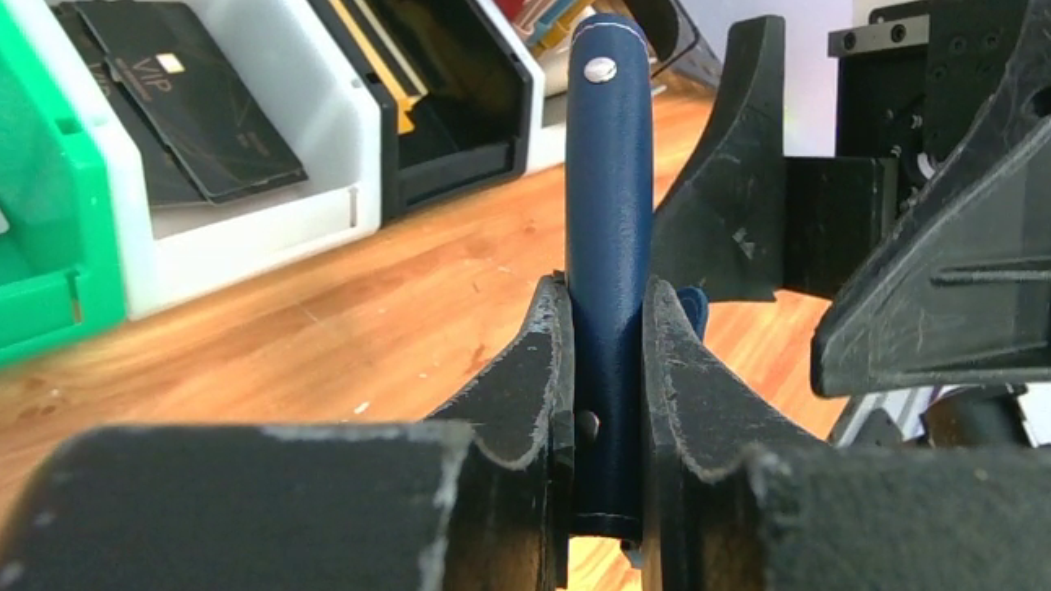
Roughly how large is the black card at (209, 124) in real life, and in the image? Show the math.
True size ≈ 12.1 cm
Edges: (121, 0), (258, 193)
Size in pixels = sqrt((258 - 121)^2 + (193 - 0)^2) = 237 px
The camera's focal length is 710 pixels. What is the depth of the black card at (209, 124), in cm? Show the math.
Distance = focal length * true size / size in pixels = 710 * 12.1 / 237 = 36.2 cm
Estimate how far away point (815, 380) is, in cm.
14.0
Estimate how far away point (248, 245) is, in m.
0.301
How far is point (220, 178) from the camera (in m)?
0.327
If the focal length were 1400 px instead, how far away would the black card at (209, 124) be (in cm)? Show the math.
Distance = focal length * true size / size in pixels = 1400 * 12.1 / 237 = 71.5 cm
